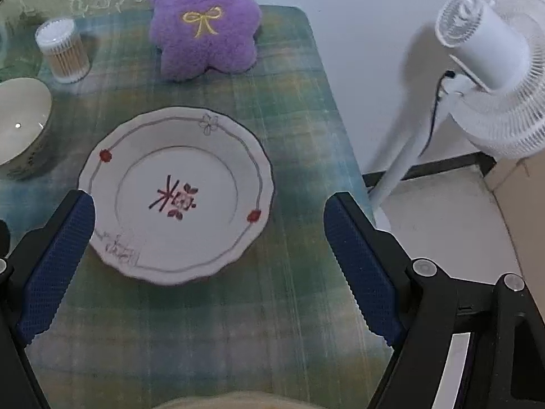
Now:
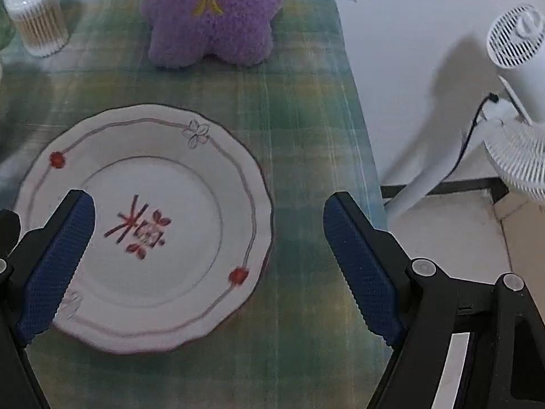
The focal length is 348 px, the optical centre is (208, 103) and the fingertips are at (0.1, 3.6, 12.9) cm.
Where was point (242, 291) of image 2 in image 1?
[258, 226]
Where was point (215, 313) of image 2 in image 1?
[241, 244]
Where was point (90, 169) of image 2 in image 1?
[130, 161]
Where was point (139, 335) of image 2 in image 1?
[187, 269]
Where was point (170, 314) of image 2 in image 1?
[207, 251]
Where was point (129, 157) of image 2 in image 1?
[160, 148]
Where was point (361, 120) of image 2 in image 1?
[333, 103]
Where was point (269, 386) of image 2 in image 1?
[290, 304]
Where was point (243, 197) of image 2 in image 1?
[249, 164]
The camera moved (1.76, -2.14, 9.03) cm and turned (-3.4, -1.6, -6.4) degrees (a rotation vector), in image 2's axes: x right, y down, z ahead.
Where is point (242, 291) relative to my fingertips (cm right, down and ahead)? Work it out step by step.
Same point in image 1: (258, 226)
Lens distortion: too large to triangulate
Depth ~ 17.6 cm
Right of the camera ~ 2.0 cm
Down from the camera ~ 10.7 cm
From the fingertips = (right, down, depth) - fingertips = (2.0, 10.7, 17.6) - (0.1, 3.6, 12.9) = (1.9, 7.1, 4.7) cm
Between the fingers? no
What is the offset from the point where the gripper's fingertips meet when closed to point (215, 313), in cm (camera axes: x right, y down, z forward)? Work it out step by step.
Same point in image 1: (241, 244)
Lens distortion: too large to triangulate
Depth ~ 16.9 cm
Right of the camera ~ 0.4 cm
Down from the camera ~ 11.7 cm
From the fingertips = (right, down, depth) - fingertips = (0.4, 11.7, 16.9) - (0.1, 3.6, 12.9) = (0.3, 8.1, 4.0) cm
Between the fingers? no
